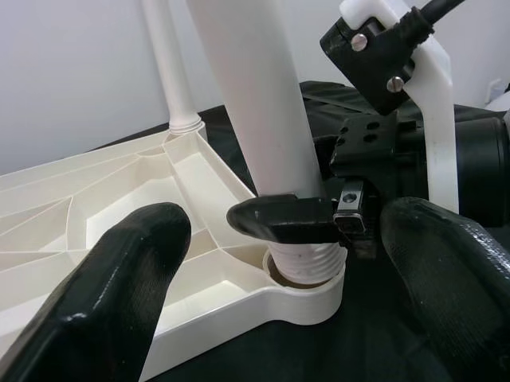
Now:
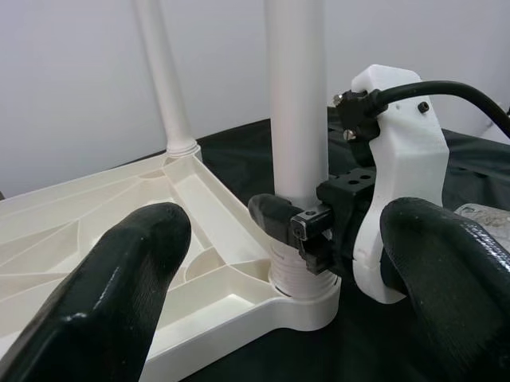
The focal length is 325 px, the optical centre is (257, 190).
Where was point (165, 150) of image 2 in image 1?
[167, 125]
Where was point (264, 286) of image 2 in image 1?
[257, 274]
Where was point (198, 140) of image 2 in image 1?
[201, 116]
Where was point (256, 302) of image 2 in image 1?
[249, 290]
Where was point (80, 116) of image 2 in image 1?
[77, 88]
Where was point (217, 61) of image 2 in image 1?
hidden
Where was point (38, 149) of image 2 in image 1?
[34, 122]
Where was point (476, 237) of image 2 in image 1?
on the gripper
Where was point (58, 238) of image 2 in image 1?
[50, 215]
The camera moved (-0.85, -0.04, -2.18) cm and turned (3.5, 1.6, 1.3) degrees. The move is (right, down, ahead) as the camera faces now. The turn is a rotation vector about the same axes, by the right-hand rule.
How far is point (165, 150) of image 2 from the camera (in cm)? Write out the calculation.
In image 1: (167, 125)
Lens distortion: small
Corrected for the turn = (167, 125) rotated by (-3.5, -1.6, -1.3) degrees = (157, 147)
Shift in x = 157 − 165 = -8 px, too small to triangulate
Depth ≈ 55.3 cm
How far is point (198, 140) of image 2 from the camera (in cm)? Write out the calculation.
In image 1: (201, 116)
Lens distortion: small
Corrected for the turn = (201, 116) rotated by (-3.5, -1.6, -1.3) degrees = (191, 138)
Shift in x = 191 − 198 = -7 px, too small to triangulate
Depth ≈ 60.4 cm
